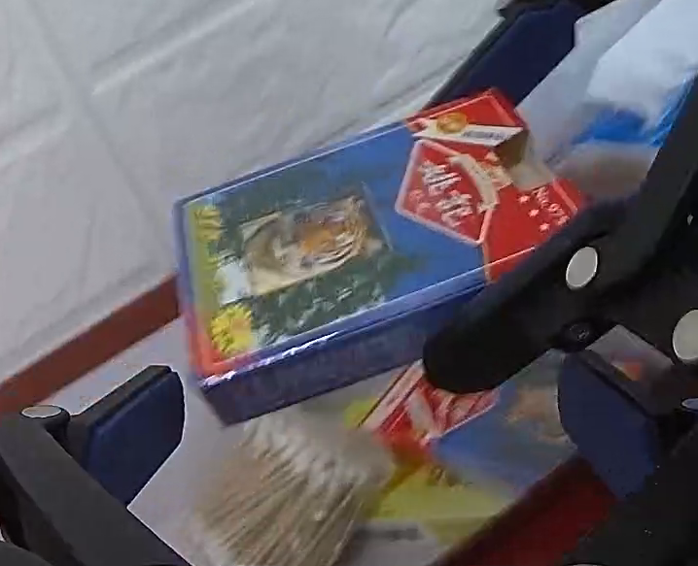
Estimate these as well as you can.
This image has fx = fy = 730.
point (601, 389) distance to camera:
12.2 centimetres
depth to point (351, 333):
13.8 centimetres
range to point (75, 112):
25.5 centimetres
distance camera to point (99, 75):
25.4 centimetres
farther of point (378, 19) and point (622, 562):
point (378, 19)
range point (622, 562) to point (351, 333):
8.1 centimetres
